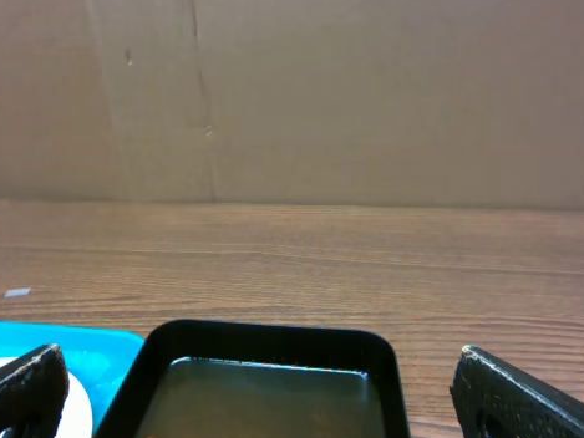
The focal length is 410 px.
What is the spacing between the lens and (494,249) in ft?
1.680

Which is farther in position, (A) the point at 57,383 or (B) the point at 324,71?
(B) the point at 324,71

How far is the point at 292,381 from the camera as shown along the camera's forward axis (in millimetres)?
318

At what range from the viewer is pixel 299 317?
395 mm

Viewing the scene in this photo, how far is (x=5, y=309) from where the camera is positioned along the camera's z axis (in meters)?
0.401

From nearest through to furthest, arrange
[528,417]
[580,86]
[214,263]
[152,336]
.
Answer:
[528,417]
[152,336]
[214,263]
[580,86]

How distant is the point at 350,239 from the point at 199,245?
7.78 inches

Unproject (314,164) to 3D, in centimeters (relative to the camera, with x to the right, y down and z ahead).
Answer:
(3.2, -8.1, 61.3)

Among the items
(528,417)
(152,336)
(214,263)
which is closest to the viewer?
(528,417)

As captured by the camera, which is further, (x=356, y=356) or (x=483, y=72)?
(x=483, y=72)

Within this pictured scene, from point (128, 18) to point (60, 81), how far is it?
15.1 cm

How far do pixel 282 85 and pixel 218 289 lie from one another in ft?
0.979

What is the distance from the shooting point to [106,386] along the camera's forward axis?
0.312m

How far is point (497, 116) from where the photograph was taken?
1.840ft

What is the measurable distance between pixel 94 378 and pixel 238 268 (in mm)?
199

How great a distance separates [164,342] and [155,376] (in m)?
0.026

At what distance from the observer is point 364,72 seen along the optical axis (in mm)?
547

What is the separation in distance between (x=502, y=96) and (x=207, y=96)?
39.7cm

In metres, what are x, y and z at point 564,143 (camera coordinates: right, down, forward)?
(0.365, -0.101, 0.571)

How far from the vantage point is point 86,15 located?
20.87 inches

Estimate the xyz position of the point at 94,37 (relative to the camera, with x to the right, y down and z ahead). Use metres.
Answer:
(-0.278, -0.255, 0.544)

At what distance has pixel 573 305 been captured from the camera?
415 mm

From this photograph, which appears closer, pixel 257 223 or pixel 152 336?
pixel 152 336
